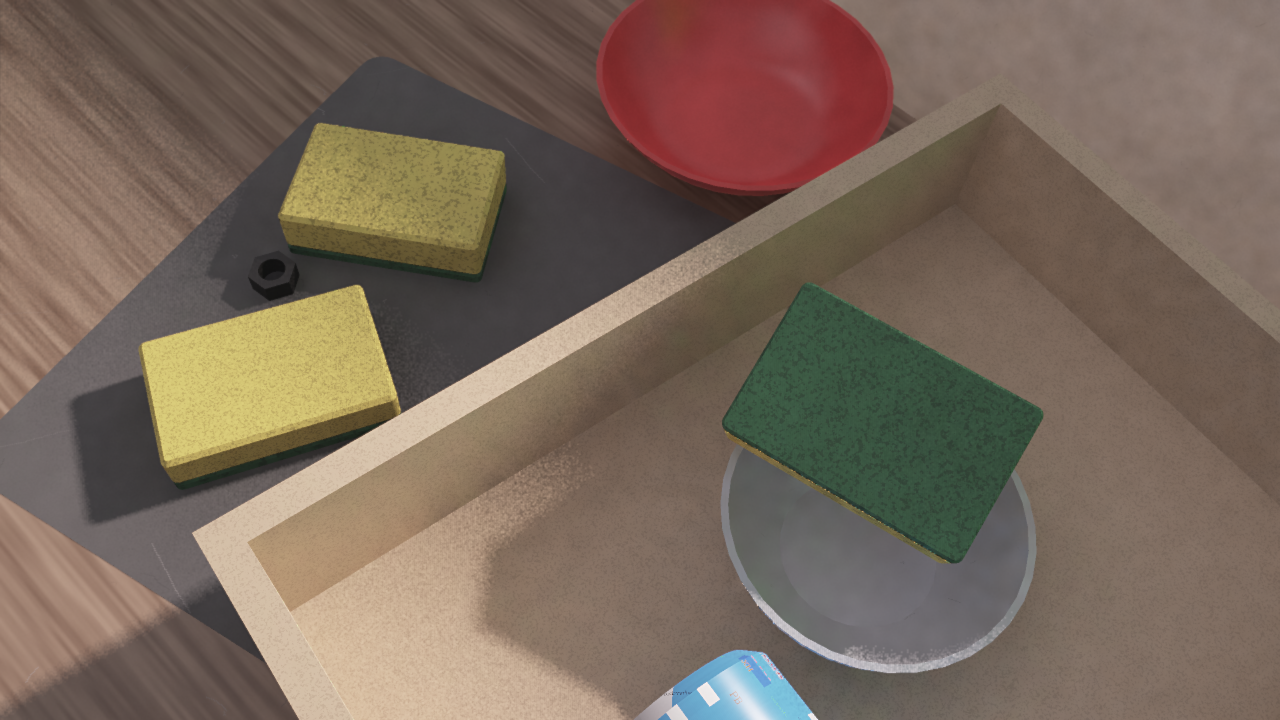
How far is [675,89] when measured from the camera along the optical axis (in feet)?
2.009

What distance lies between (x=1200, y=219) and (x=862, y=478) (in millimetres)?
589

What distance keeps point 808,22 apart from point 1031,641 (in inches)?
13.30

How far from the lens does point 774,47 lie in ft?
2.040

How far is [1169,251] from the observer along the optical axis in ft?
1.587

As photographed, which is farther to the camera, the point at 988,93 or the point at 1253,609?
the point at 988,93

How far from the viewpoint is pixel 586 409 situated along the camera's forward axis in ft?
1.597

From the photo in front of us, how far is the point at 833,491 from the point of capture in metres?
0.416

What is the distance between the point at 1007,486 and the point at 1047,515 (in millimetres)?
48

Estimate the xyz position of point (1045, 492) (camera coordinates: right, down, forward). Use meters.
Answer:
(0.177, 0.058, 0.500)

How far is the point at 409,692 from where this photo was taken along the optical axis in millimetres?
440

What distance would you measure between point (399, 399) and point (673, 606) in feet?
0.503

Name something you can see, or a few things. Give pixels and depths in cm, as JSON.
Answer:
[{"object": "nut", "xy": [271, 266], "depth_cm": 53.7}]

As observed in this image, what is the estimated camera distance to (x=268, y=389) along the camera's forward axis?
0.481 metres

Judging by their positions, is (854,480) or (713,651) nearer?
(854,480)

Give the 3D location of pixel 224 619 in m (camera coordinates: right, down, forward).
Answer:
(-0.165, 0.103, 0.453)

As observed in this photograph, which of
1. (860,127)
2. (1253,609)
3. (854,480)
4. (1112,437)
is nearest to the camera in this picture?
(854,480)

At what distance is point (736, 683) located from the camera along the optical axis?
1.227 feet
